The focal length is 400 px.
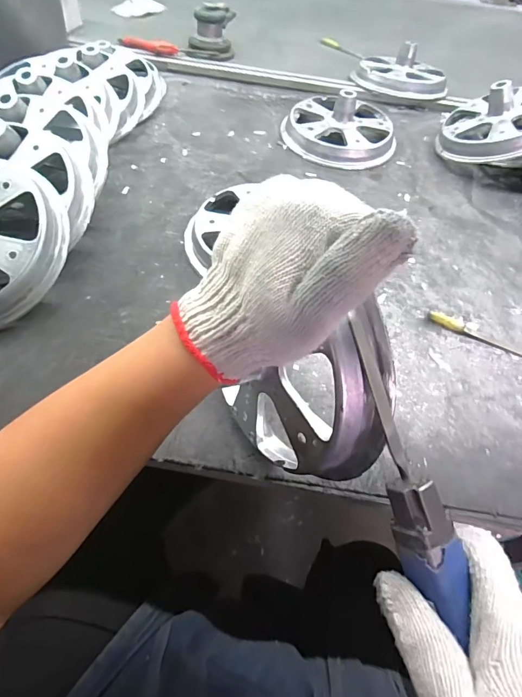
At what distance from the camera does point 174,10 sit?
101.3cm

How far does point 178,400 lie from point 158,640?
0.320 meters

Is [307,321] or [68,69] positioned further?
[68,69]

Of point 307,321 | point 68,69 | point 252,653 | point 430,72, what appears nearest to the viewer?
point 307,321

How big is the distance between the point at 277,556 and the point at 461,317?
2.552ft

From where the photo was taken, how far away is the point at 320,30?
1082 mm

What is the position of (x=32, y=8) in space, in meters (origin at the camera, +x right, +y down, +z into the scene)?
(-0.400, -0.593, 0.643)

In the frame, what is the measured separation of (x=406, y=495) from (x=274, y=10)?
139.0cm

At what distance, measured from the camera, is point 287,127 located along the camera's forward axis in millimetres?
688

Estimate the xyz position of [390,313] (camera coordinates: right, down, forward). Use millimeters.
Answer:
(160, -45, 494)

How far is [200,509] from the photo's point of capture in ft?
3.125

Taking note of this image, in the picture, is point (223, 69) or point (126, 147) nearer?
point (126, 147)

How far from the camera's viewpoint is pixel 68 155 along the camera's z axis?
0.470 m

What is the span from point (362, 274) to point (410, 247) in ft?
0.073

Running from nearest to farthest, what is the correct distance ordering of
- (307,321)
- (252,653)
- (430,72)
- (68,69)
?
1. (307,321)
2. (252,653)
3. (68,69)
4. (430,72)

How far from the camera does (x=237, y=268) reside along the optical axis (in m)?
0.219

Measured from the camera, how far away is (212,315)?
8.96 inches

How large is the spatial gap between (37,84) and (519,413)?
2.458 feet

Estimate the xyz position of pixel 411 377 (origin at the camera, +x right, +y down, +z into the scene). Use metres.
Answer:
(0.167, 0.031, 0.448)

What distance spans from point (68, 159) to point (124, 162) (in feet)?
0.536

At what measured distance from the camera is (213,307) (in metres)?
0.229

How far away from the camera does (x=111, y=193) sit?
1.894ft

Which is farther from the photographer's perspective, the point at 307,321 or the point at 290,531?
the point at 290,531
